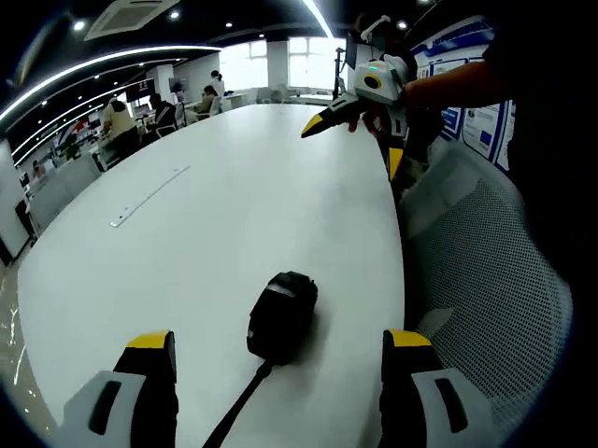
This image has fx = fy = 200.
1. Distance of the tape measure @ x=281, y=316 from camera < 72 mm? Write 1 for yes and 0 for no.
0
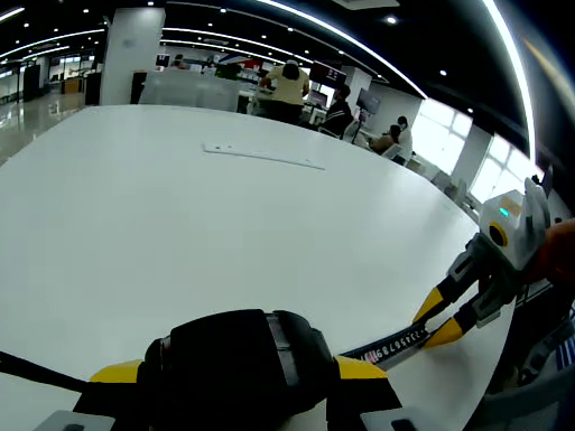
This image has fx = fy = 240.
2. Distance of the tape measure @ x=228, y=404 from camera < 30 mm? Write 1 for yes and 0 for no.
0
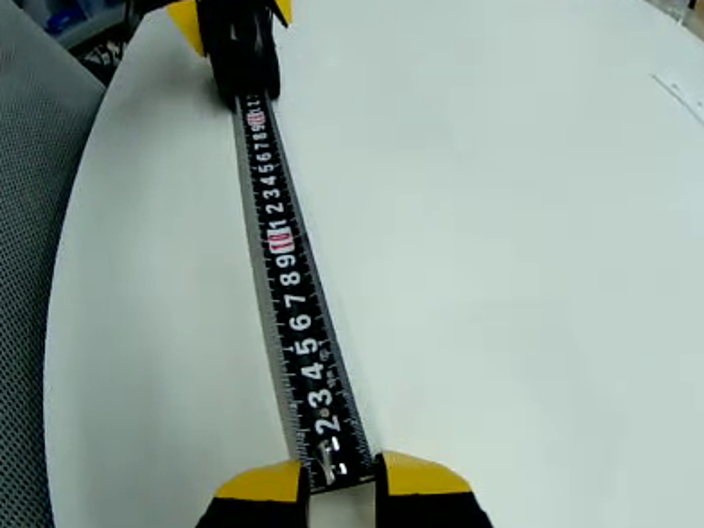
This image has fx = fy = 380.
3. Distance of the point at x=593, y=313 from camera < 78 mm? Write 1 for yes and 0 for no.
0
